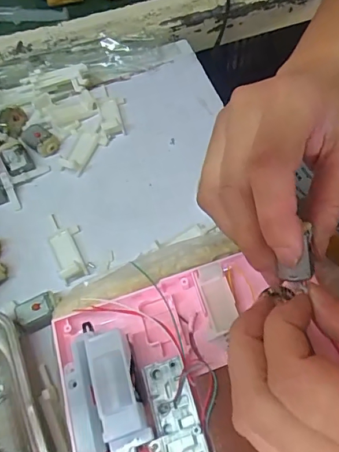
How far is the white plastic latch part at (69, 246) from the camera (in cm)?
31.9
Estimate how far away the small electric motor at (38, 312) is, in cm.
29.4
